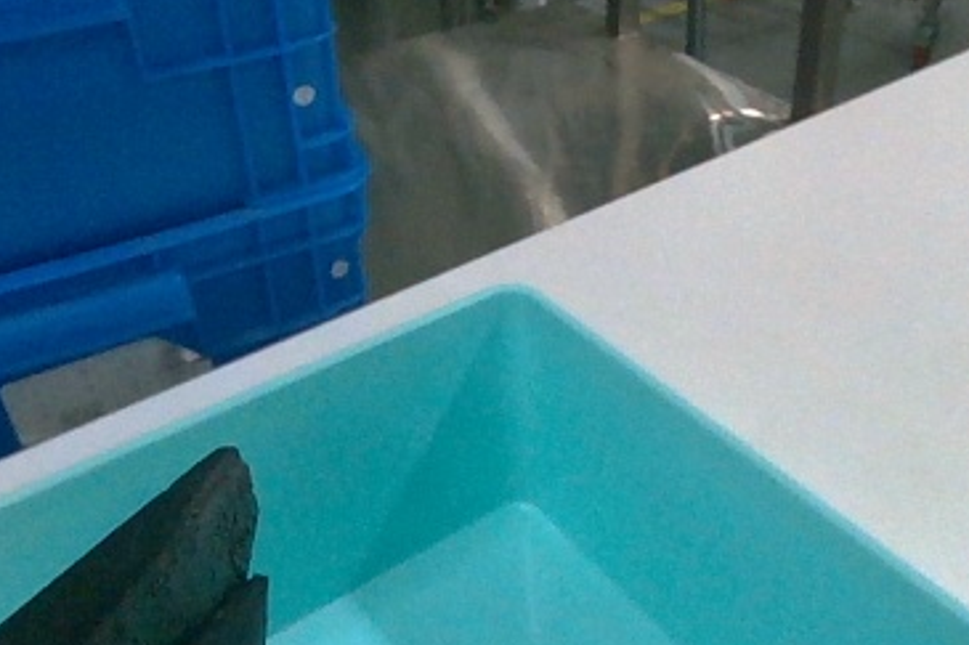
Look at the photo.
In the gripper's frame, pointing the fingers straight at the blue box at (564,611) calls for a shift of 2.3 cm to the left and 24.2 cm down.
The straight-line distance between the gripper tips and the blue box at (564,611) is 30.4 cm.
